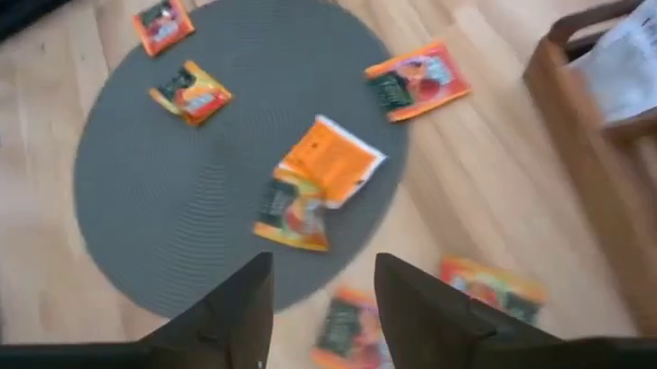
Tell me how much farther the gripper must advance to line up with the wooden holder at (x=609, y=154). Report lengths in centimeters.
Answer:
around 14.3 centimeters
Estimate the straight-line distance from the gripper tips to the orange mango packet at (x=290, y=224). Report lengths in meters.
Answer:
around 0.221 meters
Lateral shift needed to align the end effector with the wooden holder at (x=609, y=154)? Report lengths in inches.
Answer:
right by 7.9 inches
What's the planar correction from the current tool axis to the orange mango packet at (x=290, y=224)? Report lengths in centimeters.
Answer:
left by 1.3 centimeters, then down by 7.6 centimeters
